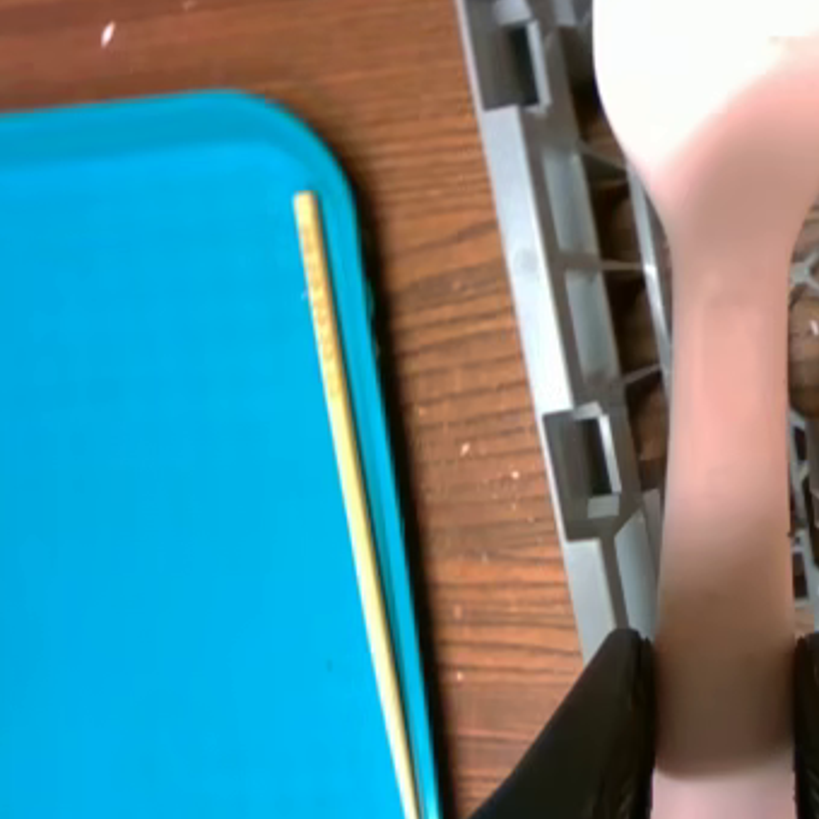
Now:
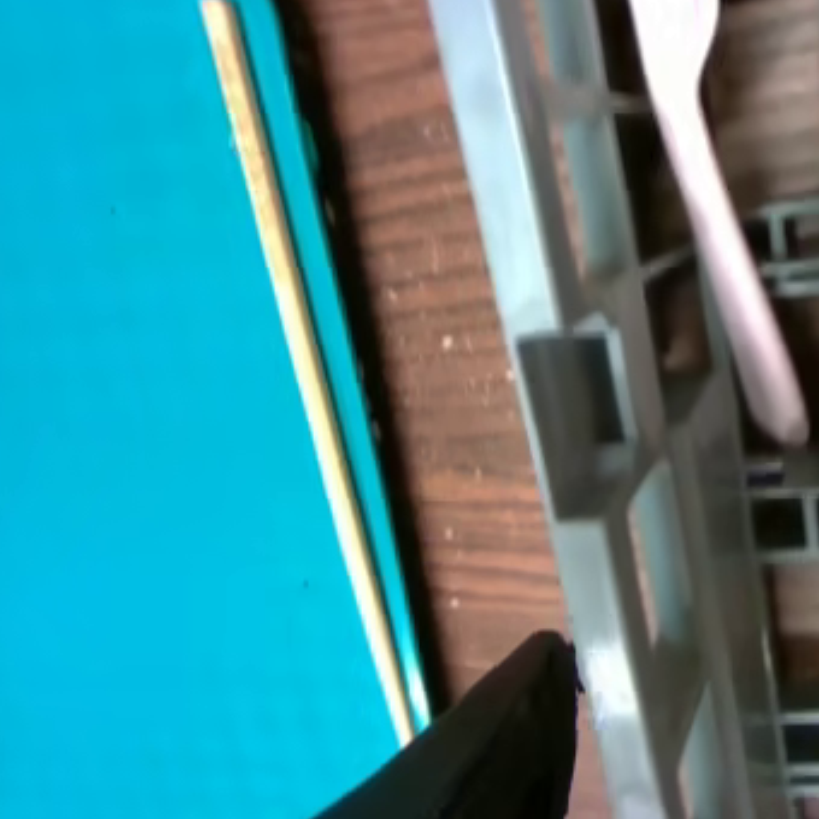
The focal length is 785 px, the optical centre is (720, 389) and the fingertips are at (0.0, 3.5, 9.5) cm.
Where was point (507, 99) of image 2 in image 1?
[541, 262]
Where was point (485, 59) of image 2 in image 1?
[528, 237]
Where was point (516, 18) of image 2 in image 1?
[546, 211]
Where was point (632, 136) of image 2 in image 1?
[614, 289]
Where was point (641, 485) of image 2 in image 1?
[624, 526]
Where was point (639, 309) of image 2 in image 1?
[621, 405]
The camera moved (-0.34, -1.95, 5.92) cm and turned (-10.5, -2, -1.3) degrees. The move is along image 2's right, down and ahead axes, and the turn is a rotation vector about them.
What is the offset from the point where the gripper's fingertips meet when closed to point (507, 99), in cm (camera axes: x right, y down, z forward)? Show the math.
In image 1: (541, 262)
Lens distortion: small
With the camera's turn undone = (541, 262) rotated by (10.5, 2, 1.3) degrees = (566, 106)
Shift in x = 566 - 507 = 59 px
Pixels from centre = 566 - 720 = -154 px
Depth = (focal length × move right - pixels from centre × move ahead) / shift = (785 × (-0.34) - (-154) × 5.92) / 59 = (-266.9 - (-911.68)) / 59 = 644.78 / 59 = 10.9 cm
Right of the camera = (x - centre x) × depth / focal length = (507 - 720) × 10.9 / 785 = -3.0 cm
Down from the camera = (y - centre y) × depth / focal length = (99 - 389) × 10.9 / 785 = -4.0 cm
Offset = (right, down, depth) - fingertips = (-3.0, -4.0, 10.9) - (0.0, 3.5, 9.5) = (-3.0, -7.5, 1.4) cm
Between the fingers? no
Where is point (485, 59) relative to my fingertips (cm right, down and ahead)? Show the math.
In image 1: (528, 237)
Lens distortion: small
With the camera's turn undone = (528, 237) rotated by (10.5, 2, 1.3) degrees = (552, 78)
Shift in x = 552 - 485 = 67 px
Pixels from centre = 552 - 720 = -168 px
Depth = (focal length × move right - pixels from centre × move ahead) / shift = (785 × (-0.34) - (-168) × 5.92) / 67 = (-266.9 - (-994.56)) / 67 = 727.66 / 67 = 10.9 cm
Right of the camera = (x - centre x) × depth / focal length = (485 - 720) × 10.9 / 785 = -3.3 cm
Down from the camera = (y - centre y) × depth / focal length = (59 - 389) × 10.9 / 785 = -4.6 cm
Offset = (right, down, depth) - fingertips = (-3.3, -4.6, 10.9) - (0.0, 3.5, 9.5) = (-3.3, -8.1, 1.4) cm
Between the fingers? no
